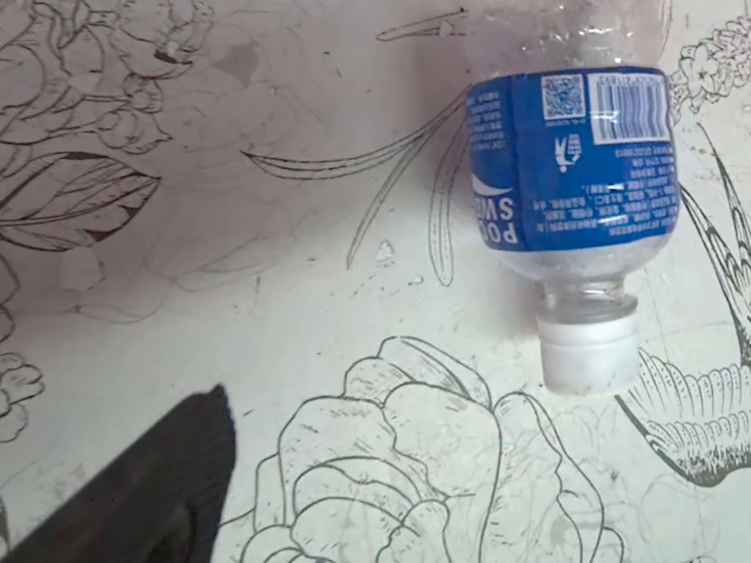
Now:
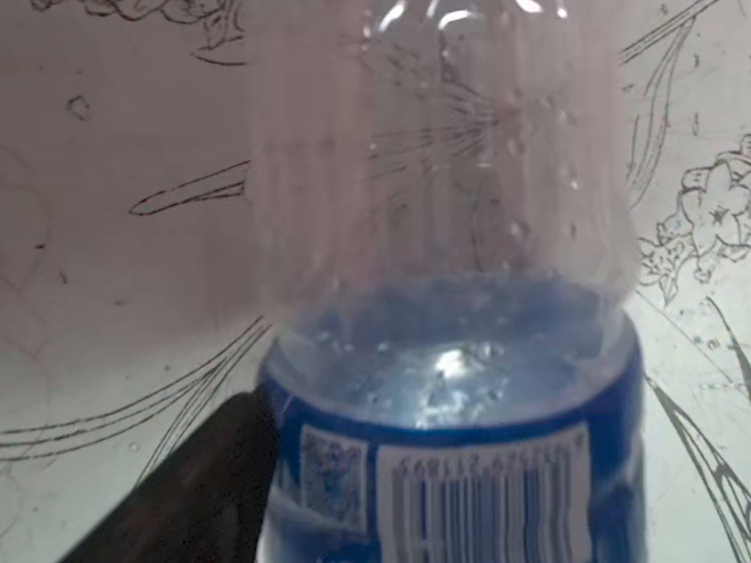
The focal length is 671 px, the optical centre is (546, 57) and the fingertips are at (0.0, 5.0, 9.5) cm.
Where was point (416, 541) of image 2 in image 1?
[608, 115]
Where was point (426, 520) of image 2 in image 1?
[612, 104]
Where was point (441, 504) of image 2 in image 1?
[618, 96]
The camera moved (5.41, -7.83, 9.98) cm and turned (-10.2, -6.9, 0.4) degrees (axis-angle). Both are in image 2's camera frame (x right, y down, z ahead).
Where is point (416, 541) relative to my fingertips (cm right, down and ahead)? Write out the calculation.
Same point in image 1: (608, 115)
Lens distortion: small
With the camera's turn undone = (608, 115) rotated by (10.2, 6.9, -0.4) degrees = (691, -6)
Parallax in y = -6 - 541 = -547 px
Pixels from centre = -6 - 57 = -63 px
Depth = (focal length * move down - pixels from centre * move ahead) / parallax = (671 * (-7.83) - (-63) * 9.98) / (-547) = (-5253.93 - (-628.74)) / (-547) = -4625.19 / (-547) = 8.5 cm
Right of the camera ~ -1.6 cm
Down from the camera ~ 5.7 cm
Offset = (right, down, depth) - fingertips = (-1.6, 5.7, 8.5) - (0.0, 5.0, 9.5) = (-1.6, 0.7, -1.0) cm
Between the fingers? yes
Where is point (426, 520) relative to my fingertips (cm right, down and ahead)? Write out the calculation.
Same point in image 1: (612, 104)
Lens distortion: small
With the camera's turn undone = (612, 104) rotated by (10.2, 6.9, -0.4) degrees = (695, -17)
Parallax in y = -17 - 520 = -537 px
Pixels from centre = -17 - 57 = -74 px
Depth = (focal length * move down - pixels from centre * move ahead) / parallax = (671 * (-7.83) - (-74) * 9.98) / (-537) = (-5253.93 - (-738.52)) / (-537) = -4515.41 / (-537) = 8.4 cm
Right of the camera ~ -1.5 cm
Down from the camera ~ 5.4 cm
Offset = (right, down, depth) - fingertips = (-1.5, 5.4, 8.4) - (0.0, 5.0, 9.5) = (-1.5, 0.4, -1.1) cm
Between the fingers? yes
